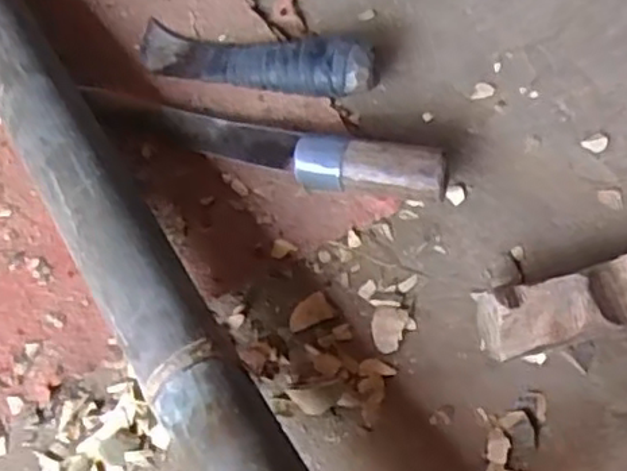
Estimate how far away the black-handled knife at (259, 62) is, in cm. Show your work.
Edges: (140, 53), (377, 71)
Real size parallel to the image plane ≈ 18.9 cm
Size in the image = sqrt((377 - 140)^2 + (71 - 53)^2) = 238 px
Focal length ≈ 820 px
Distance from the camera = focal length * real size / size in the image = 820 * 18.9 / 238 = 65.1 cm
